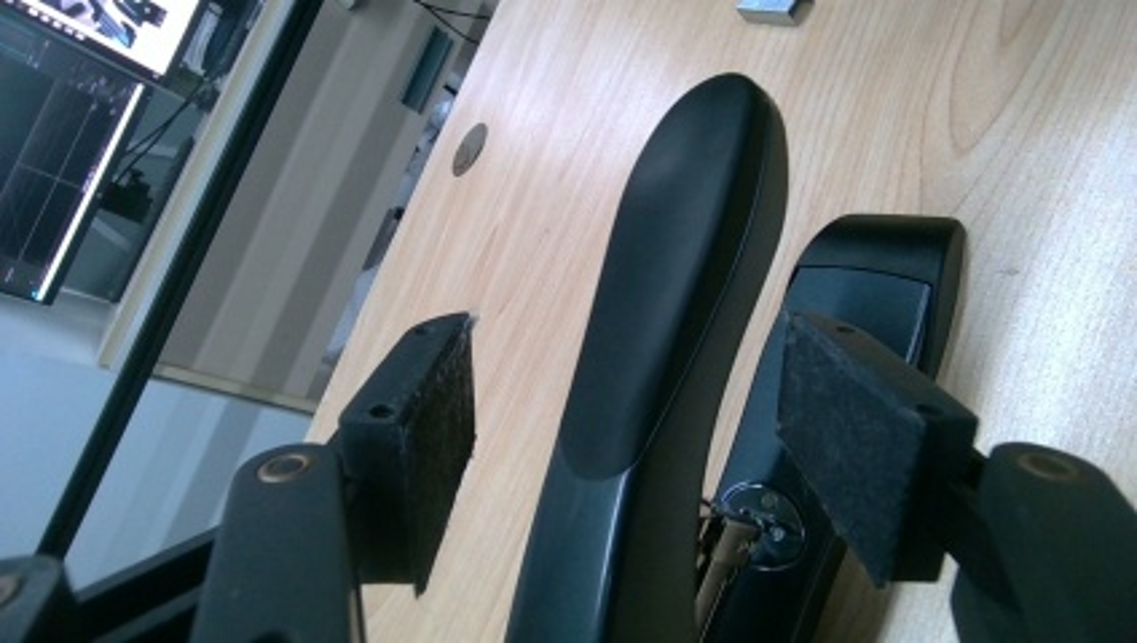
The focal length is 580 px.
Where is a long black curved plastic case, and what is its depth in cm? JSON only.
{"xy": [604, 585], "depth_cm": 11.7}
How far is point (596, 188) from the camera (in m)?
0.331
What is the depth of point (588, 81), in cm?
37.9
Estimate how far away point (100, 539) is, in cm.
123.0
